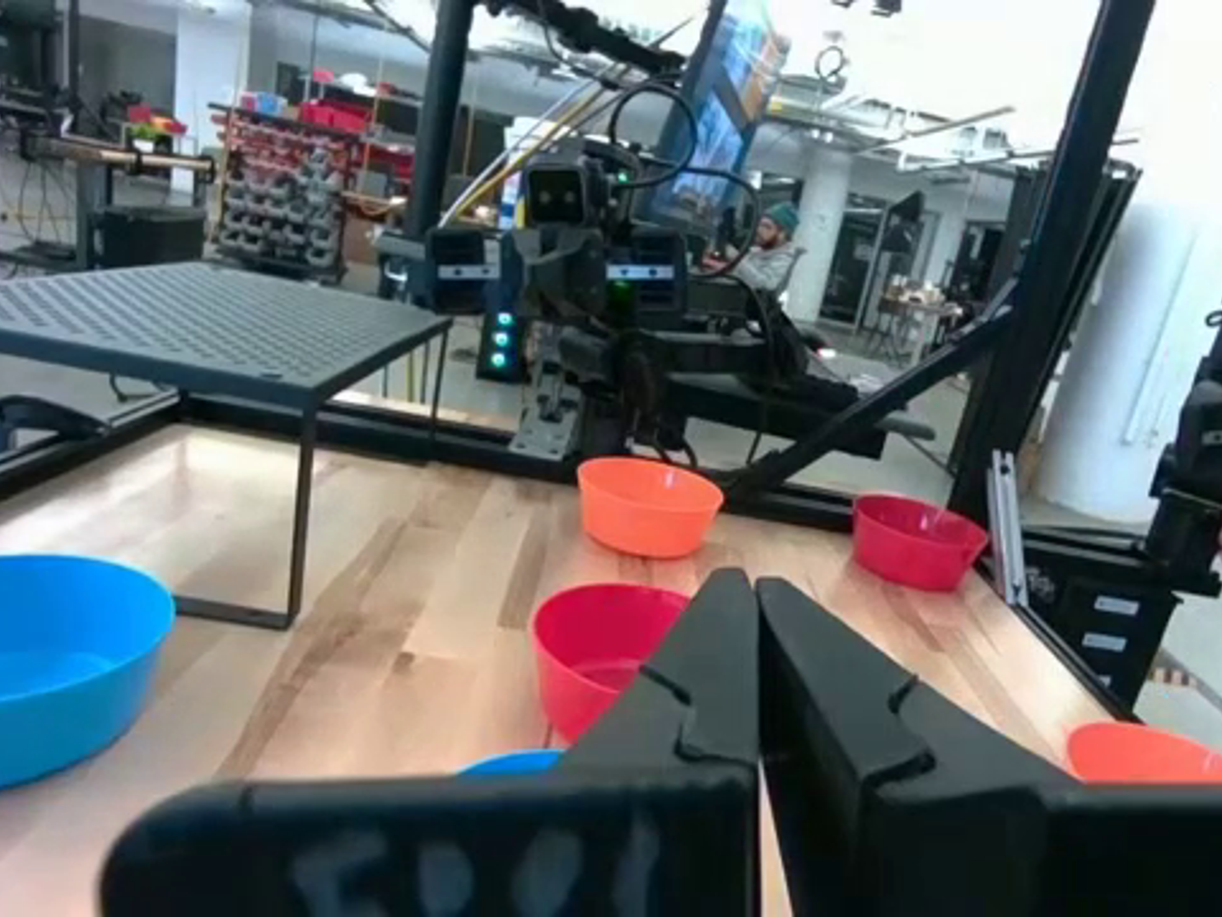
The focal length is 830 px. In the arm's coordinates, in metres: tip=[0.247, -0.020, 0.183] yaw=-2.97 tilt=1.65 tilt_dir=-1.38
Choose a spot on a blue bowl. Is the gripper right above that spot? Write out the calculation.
Blue bowl: pixel (14, 640)
Where the gripper would land: below the image
Gap right in the image ≈ -0.269 m
Gap up in the image ≈ 0.216 m
Image right, in the arm's axes = (cos(yaw), sin(yaw)) = (cos(-2.97), sin(-2.97)) = (-0.985, -0.171)
Image up, in the arm's axes = (-sin(yaw), cos(yaw)) = (0.171, -0.985)
Move = gap right × image right + gap up × image up = -0.269 × (-0.985, -0.171) + 0.216 × (0.171, -0.985) = (0.302, -0.167) m
Goal = tip + move = (0.247, -0.020) + (0.302, -0.167) = (0.549, -0.187) m
Length of the move = √(0.302² + (-0.167)²) = 0.345 m
Lined up (within 0.02 m)? 0.345 ≥ 0.02, so no
